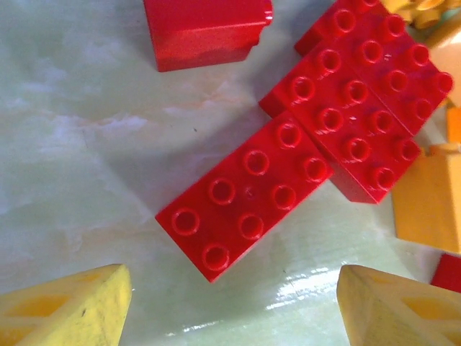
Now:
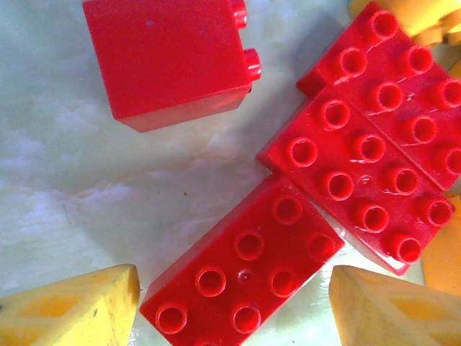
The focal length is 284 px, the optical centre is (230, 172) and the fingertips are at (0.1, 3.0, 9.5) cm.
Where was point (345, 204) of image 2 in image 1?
[335, 138]
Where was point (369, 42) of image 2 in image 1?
[356, 8]
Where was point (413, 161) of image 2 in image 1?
[389, 108]
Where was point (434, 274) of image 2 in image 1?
[403, 214]
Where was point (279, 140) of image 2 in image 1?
[283, 80]
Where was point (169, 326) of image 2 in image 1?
[184, 228]
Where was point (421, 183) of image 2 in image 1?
[395, 126]
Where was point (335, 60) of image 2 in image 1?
[330, 17]
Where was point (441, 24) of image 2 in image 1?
[411, 5]
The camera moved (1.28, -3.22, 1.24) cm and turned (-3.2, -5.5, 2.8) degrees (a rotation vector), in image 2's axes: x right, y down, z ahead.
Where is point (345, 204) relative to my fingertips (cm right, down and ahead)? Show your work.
Same point in image 1: (335, 138)
Lens distortion: small
Without the rotation = (335, 138) rotated by (3.2, 5.5, -2.8) degrees = (366, 114)
Disparity in y = 114 − 204 = -90 px
Pixels from centre = 114 − 172 = -58 px
Depth = (focal length × move down − pixels from centre × move ahead) / disparity = (284 × (-3.22) − (-58) × 1.24) / (-90) = (-914.48 − (-71.92)) / (-90) = -842.56 / (-90) = 9.4 cm
Right of the camera = (x − centre x) × depth / focal length = (345 − 230) × 9.4 / 284 = 3.8 cm
Down from the camera = (y − centre y) × depth / focal length = (204 − 172) × 9.4 / 284 = 1.1 cm
From the fingertips = (right, down, depth) − fingertips = (3.8, 1.1, 9.4) − (0.1, 3.0, 9.5) = (3.7, -1.9, -0.1) cm
Would closing now pinch that exact spot? maybe
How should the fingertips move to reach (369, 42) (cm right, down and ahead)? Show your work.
Same point in image 1: (356, 8)
Lens distortion: small
Without the rotation = (356, 8) rotated by (3.2, 5.5, -2.8) degrees = (386, -30)
Disparity in y = -30 − 42 = -72 px
Pixels from centre = -30 − 172 = -202 px
Depth = (focal length × move down − pixels from centre × move ahead) / disparity = (284 × (-3.22) − (-202) × 1.24) / (-72) = (-914.48 − (-250.48)) / (-72) = -664 / (-72) = 9.2 cm
Right of the camera = (x − centre x) × depth / focal length = (369 − 230) × 9.2 / 284 = 4.5 cm
Down from the camera = (y − centre y) × depth / focal length = (42 − 172) × 9.2 / 284 = -4.2 cm
From the fingertips = (right, down, depth) − fingertips = (4.5, -4.2, 9.2) − (0.1, 3.0, 9.5) = (4.4, -7.2, -0.3) cm
Would closing now pinch that exact spot? no
